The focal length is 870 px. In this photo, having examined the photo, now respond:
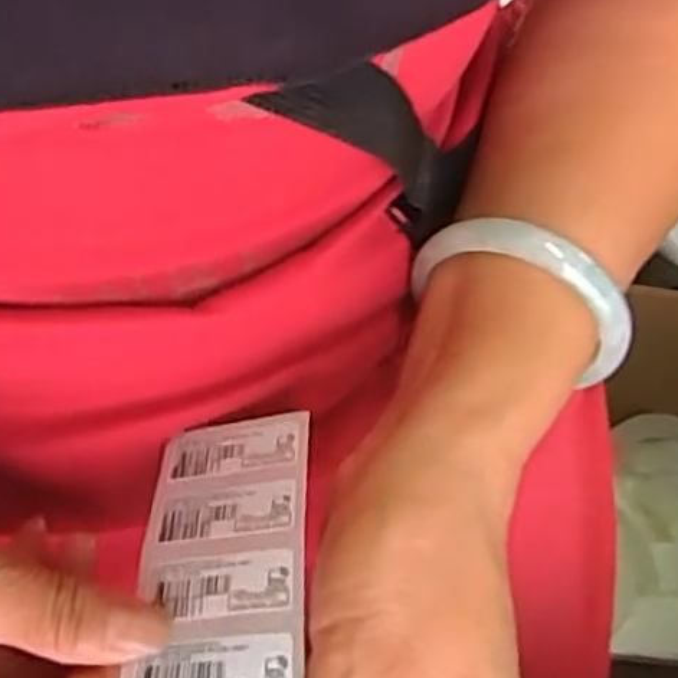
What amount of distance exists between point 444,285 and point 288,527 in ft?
0.309

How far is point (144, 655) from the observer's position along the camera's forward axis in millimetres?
234

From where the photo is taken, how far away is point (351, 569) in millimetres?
224

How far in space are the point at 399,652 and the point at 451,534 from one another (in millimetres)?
32

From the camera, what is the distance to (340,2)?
0.204 meters

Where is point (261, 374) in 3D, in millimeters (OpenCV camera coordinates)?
(-29, 12, 299)

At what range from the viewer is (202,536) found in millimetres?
262

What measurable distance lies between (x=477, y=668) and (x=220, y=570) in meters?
0.075

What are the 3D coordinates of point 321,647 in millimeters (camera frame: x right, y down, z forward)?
(-6, 77, 219)

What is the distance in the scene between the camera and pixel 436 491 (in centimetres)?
23.3

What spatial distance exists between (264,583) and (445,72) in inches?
6.90

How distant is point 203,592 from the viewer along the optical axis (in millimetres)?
247

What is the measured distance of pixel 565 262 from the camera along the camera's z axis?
0.275 meters

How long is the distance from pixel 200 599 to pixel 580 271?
0.148m

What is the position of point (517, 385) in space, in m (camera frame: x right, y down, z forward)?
(0.047, 0.013, 0.255)

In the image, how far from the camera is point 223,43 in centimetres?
19.9

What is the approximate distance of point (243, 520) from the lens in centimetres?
26.3
